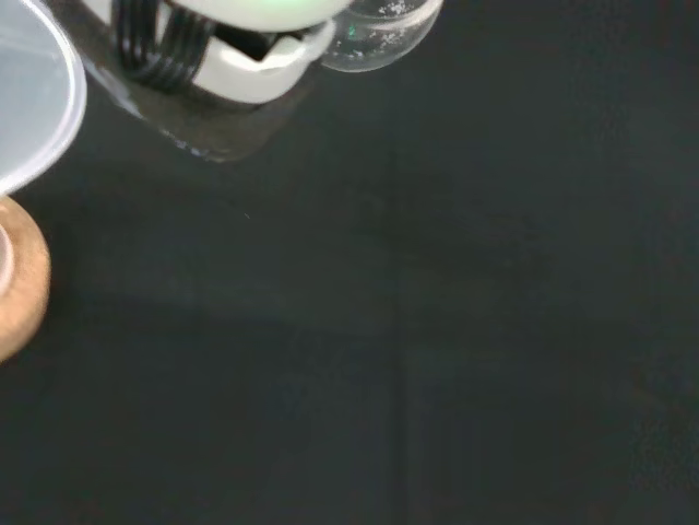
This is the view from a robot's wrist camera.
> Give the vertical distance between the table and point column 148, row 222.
Around 0.0 cm
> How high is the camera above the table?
Around 33.3 cm
